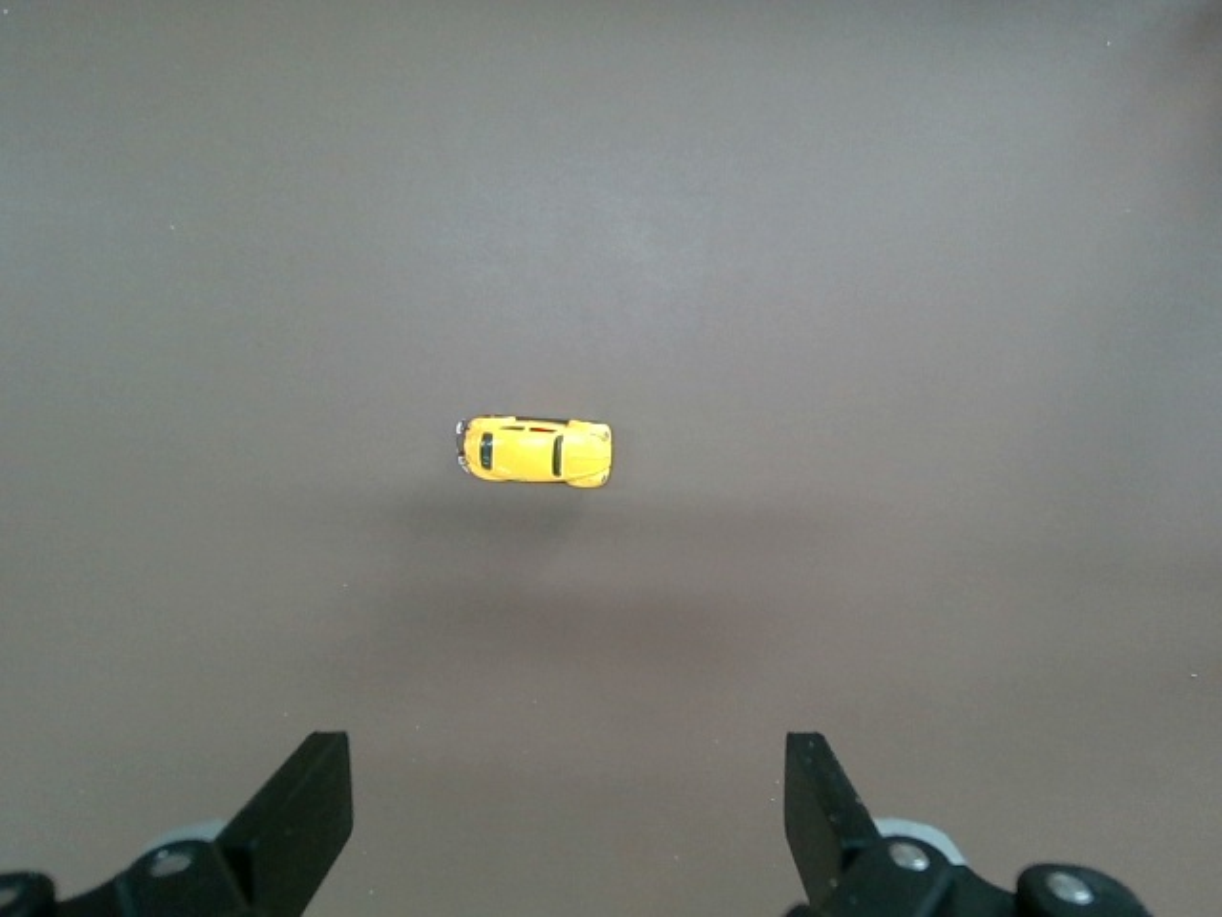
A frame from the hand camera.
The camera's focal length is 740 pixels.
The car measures 4.3 centimetres across.
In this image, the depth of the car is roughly 51.8 centimetres.
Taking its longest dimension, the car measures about 10.9 centimetres.
